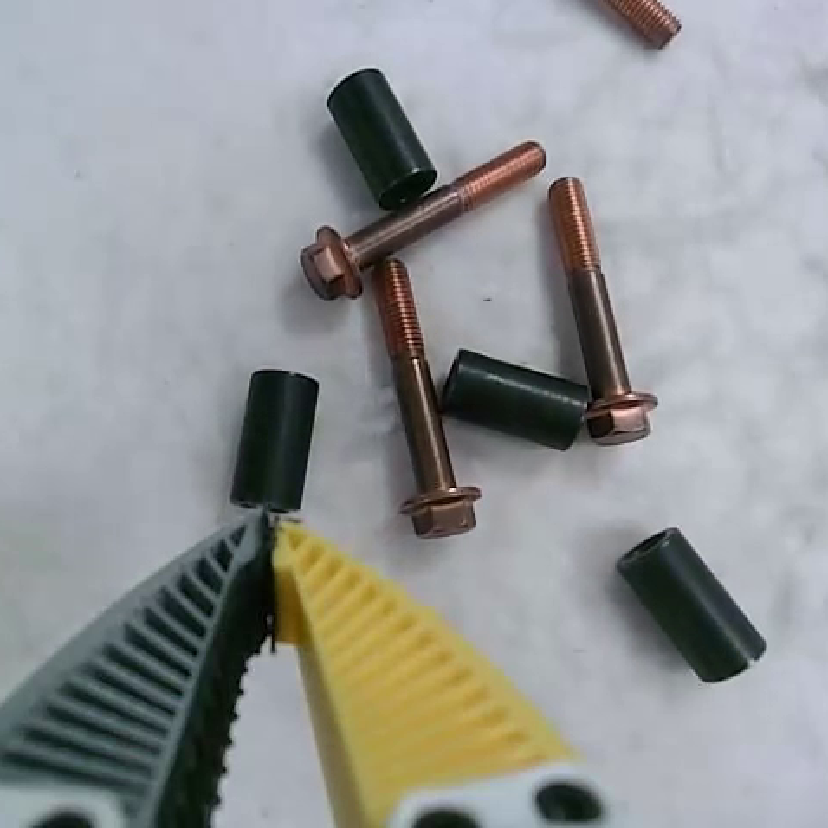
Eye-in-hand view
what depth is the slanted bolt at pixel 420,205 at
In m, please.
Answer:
0.211 m
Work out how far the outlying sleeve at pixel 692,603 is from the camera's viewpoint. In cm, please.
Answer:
18.6 cm
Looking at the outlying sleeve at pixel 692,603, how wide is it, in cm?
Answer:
1.8 cm
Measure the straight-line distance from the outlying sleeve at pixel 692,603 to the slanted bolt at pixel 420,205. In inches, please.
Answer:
4.8 in
